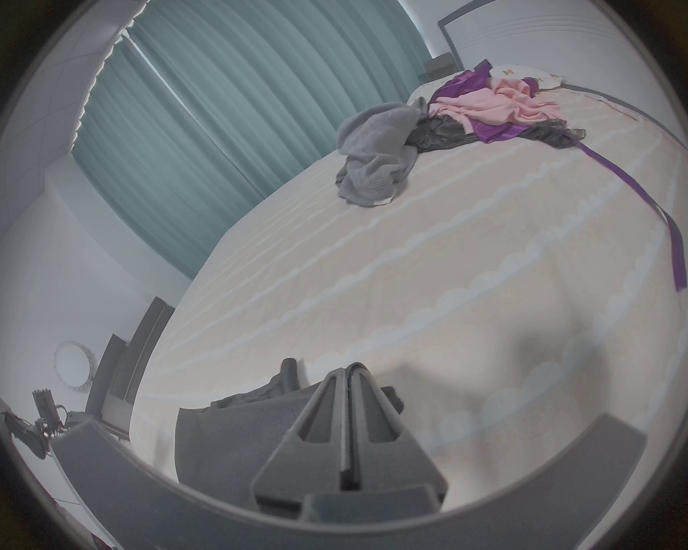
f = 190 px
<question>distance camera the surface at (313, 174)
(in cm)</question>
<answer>74.2</answer>
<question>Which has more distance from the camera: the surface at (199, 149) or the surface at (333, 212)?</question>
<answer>surface at (199, 149)</answer>
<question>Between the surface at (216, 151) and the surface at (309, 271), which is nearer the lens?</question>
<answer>surface at (309, 271)</answer>
